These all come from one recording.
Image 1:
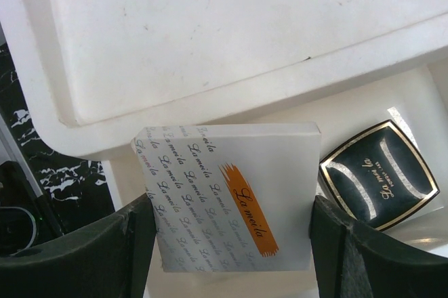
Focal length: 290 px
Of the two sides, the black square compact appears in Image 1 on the right.
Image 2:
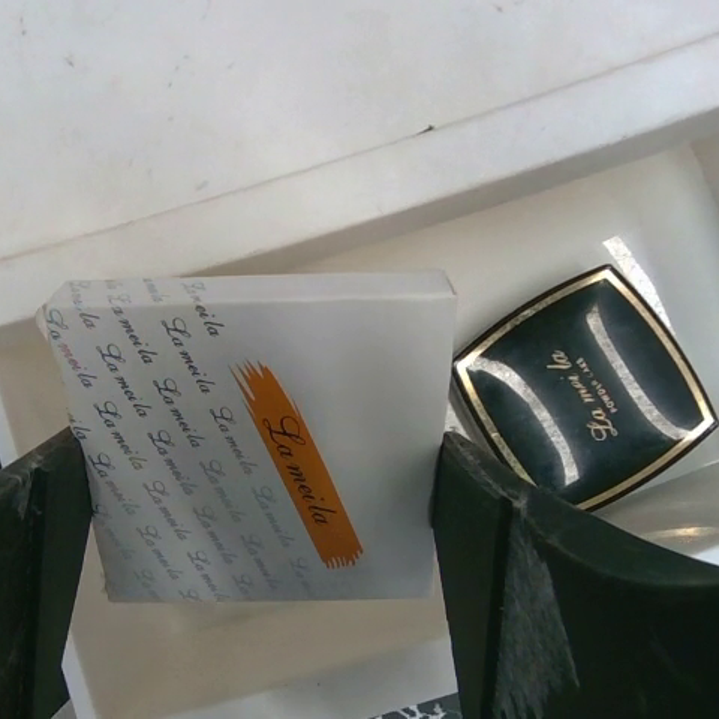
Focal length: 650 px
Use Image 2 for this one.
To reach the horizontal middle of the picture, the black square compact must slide left.
